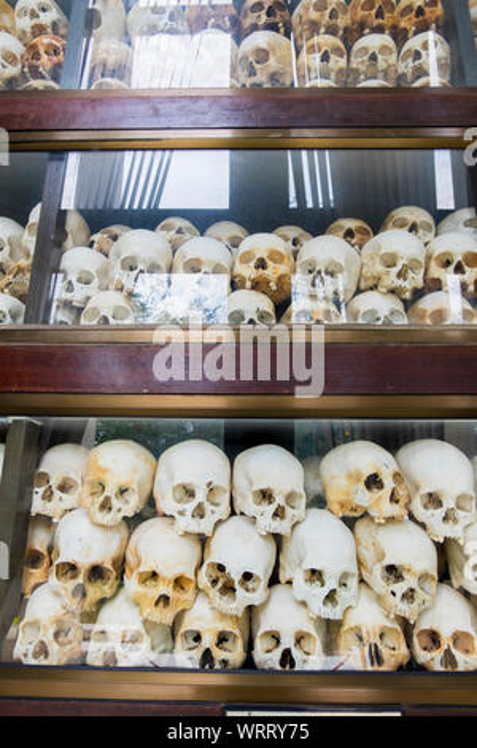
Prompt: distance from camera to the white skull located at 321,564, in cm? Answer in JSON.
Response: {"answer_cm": 138.2}

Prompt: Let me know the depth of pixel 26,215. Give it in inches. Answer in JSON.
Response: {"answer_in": 67.5}

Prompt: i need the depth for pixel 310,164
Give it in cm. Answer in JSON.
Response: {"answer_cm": 164.9}

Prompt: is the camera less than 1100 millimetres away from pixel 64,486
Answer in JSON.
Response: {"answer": false}

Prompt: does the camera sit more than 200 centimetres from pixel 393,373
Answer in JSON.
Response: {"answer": false}

